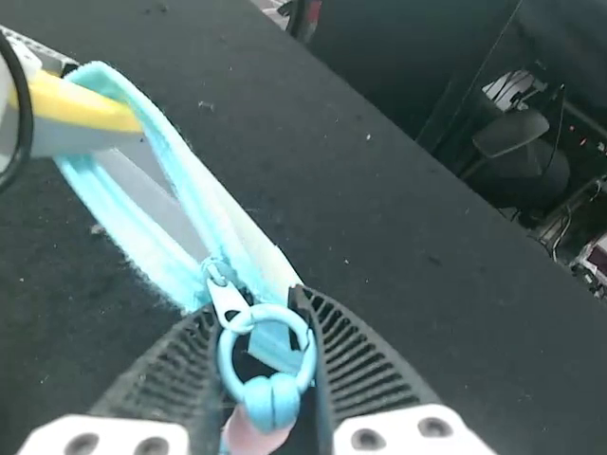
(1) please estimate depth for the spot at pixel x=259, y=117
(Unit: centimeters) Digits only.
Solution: 44.3
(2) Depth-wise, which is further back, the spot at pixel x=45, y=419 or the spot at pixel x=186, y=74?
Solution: spot at pixel x=186, y=74
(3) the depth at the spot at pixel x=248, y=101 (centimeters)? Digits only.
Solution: 45.1
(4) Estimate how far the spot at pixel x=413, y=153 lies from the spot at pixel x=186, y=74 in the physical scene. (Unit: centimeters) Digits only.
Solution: 25.8
